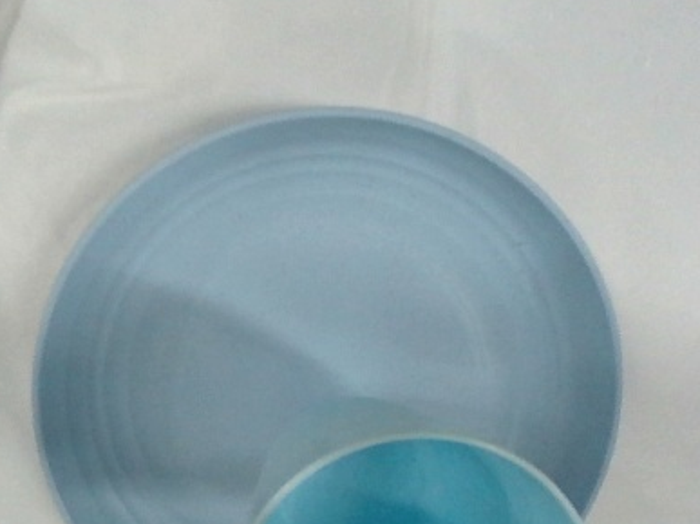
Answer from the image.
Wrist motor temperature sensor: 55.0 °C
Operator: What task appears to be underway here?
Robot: It may be placing or picking up tableware, though one still photo doesn't make that certain.
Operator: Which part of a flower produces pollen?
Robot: The anther, part of the stamen
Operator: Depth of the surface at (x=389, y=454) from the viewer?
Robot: about 22.4 cm
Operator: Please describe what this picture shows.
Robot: A round, pale blue plate lies on a whitish surface, with a brighter turquoise round item, possibly a cup or bowl, partly in view at the bottom edge.
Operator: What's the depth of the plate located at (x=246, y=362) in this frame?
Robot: about 24.4 cm
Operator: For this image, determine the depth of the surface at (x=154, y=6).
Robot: about 22.8 cm
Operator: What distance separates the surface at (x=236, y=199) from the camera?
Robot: about 23.4 cm
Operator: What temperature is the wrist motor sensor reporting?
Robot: 55.0 °C
